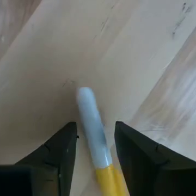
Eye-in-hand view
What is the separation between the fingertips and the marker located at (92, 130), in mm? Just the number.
8

